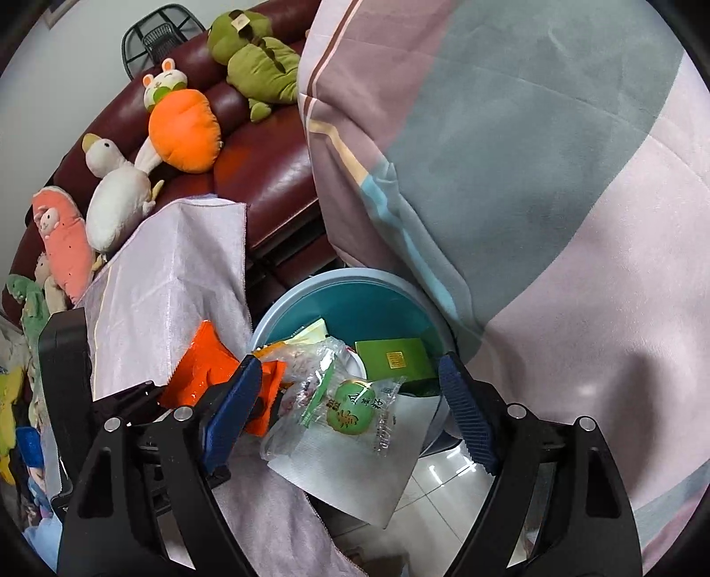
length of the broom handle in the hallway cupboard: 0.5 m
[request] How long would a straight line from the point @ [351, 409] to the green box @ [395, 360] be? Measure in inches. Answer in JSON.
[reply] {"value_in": 4.6}
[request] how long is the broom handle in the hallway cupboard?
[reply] the broom handle is 0.5 m long.
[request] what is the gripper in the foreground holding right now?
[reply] nothing that i can see, its jaws are open
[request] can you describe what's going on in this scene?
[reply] a gripper is open above a round bin with wrappers, a sheet of white paper and other bits of packaging in it. fabric with big patches of colour hangs on the right, and there's a dark red sofa with a row of plush toys in the background. a second gripper-like device shows up on the left next to an orange wrapper.
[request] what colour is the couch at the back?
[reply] it's a dark red, kind of maroon.
